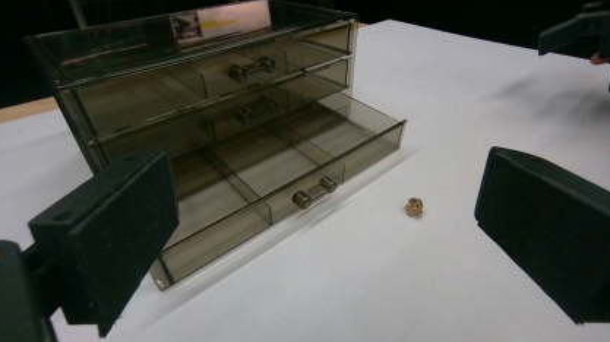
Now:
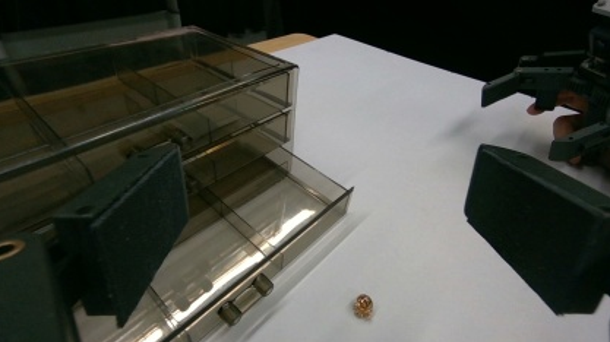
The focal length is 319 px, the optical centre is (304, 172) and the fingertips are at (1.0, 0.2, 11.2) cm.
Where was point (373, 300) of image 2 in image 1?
[424, 204]
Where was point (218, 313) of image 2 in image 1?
[293, 200]
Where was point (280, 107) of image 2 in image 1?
[341, 53]
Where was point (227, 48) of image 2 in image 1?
[295, 9]
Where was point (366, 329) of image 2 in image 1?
[417, 224]
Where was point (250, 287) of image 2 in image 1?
[318, 185]
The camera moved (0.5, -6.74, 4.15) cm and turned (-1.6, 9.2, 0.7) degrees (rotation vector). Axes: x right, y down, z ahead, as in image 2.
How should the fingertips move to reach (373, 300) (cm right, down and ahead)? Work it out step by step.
In image 1: (424, 204)
Lens distortion: small
Without the rotation = (424, 204) rotated by (1.6, -9.2, -0.7) degrees = (369, 193)
Shift in y = 193 - 300 = -107 px
Pixels from centre = 193 - 172 = 21 px
Depth = (focal length · move down - pixels from centre · move ahead) / shift = (319 · (-6.74) - 21 · 4.15) / (-107) = (-2150.06 - 87.15) / (-107) = -2237.21 / (-107) = 20.9 cm
Right of the camera = (x - centre x) · depth / focal length = (373 - 304) · 20.9 / 319 = 4.5 cm
Down from the camera = (y - centre y) · depth / focal length = (300 - 172) · 20.9 / 319 = 8.4 cm
From the fingertips = (right, down, depth) - fingertips = (4.5, 8.4, 20.9) - (1.0, 0.2, 11.2) = (3.5, 8.2, 9.7) cm
Between the fingers? no
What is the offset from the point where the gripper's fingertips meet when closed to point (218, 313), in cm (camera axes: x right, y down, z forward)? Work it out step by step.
In image 1: (293, 200)
Lens distortion: small
Without the rotation = (293, 200) rotated by (1.6, -9.2, -0.7) degrees = (241, 192)
Shift in y = 192 - 313 = -121 px
Pixels from centre = 192 - 172 = 20 px
Depth = (focal length · move down - pixels from centre · move ahead) / shift = (319 · (-6.74) - 20 · 4.15) / (-121) = (-2150.06 - 83) / (-121) = -2233.06 / (-121) = 18.5 cm
Right of the camera = (x - centre x) · depth / focal length = (218 - 304) · 18.5 / 319 = -5.0 cm
Down from the camera = (y - centre y) · depth / focal length = (313 - 172) · 18.5 / 319 = 8.2 cm
From the fingertips = (right, down, depth) - fingertips = (-5.0, 8.2, 18.5) - (1.0, 0.2, 11.2) = (-6.0, 8.0, 7.3) cm
Between the fingers? no
